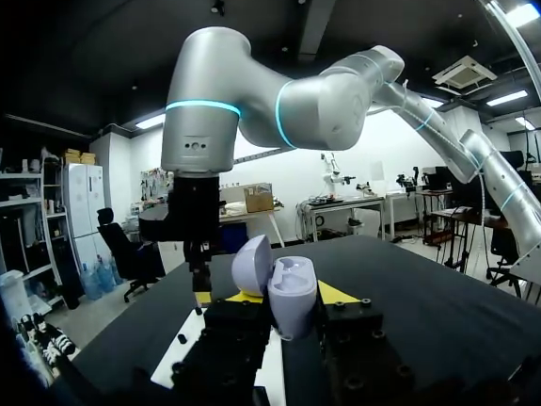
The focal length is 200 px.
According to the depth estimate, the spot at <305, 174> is 306.7 cm from the camera.
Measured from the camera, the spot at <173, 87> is 18.8 cm away.
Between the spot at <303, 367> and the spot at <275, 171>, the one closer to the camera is the spot at <303, 367>.
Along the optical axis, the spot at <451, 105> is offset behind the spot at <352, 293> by 222.4 cm.
